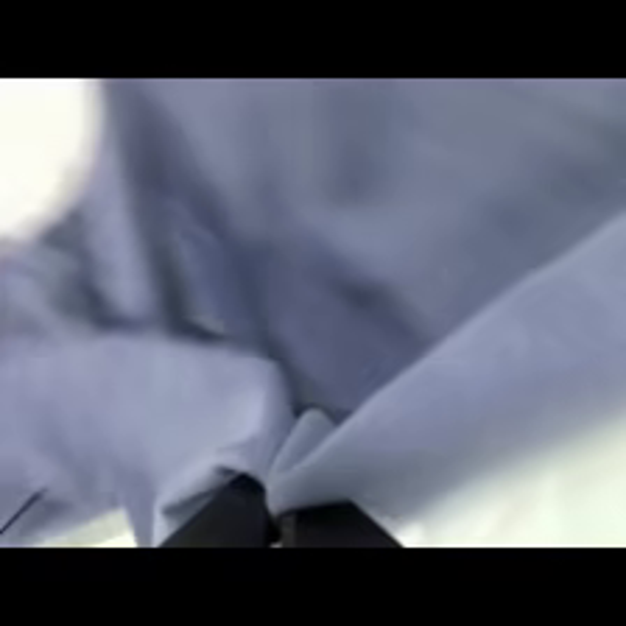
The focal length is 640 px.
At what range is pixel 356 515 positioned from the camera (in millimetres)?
147

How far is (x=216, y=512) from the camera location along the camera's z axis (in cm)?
14.8

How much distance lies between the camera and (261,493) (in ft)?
0.530
